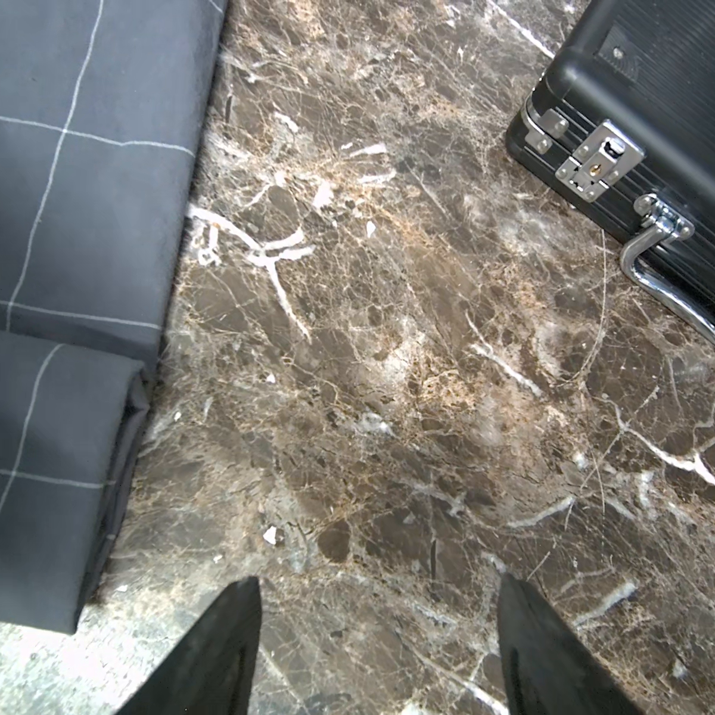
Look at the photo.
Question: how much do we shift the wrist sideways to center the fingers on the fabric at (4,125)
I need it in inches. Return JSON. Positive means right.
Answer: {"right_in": -7.1}

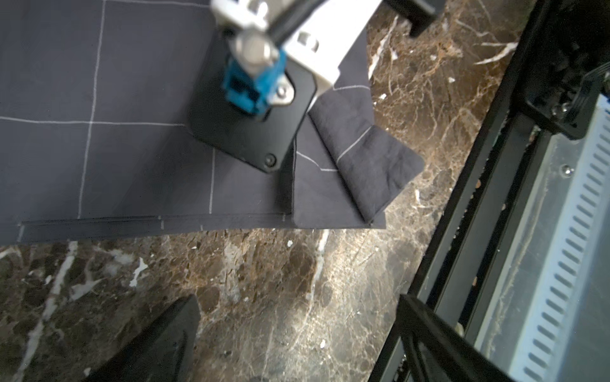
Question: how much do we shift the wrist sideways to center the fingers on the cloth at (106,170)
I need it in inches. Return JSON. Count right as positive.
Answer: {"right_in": -5.2}

